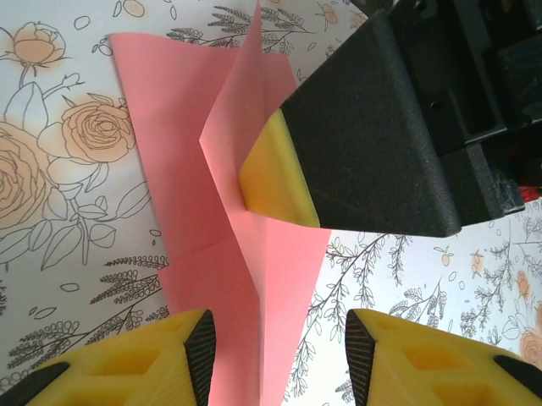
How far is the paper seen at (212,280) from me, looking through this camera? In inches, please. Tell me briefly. The depth of the paper seen at (212,280) is 5in.
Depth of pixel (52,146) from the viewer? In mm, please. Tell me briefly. The range from the camera to pixel (52,146) is 121mm.
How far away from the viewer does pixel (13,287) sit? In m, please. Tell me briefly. Measured from the camera, pixel (13,287) is 0.11m away.
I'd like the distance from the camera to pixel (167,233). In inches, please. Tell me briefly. The camera is separated from pixel (167,233) by 5in.
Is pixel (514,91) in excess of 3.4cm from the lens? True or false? true
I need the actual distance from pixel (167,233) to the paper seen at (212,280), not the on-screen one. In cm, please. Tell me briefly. Pixel (167,233) and the paper seen at (212,280) sit about 3cm from each other.
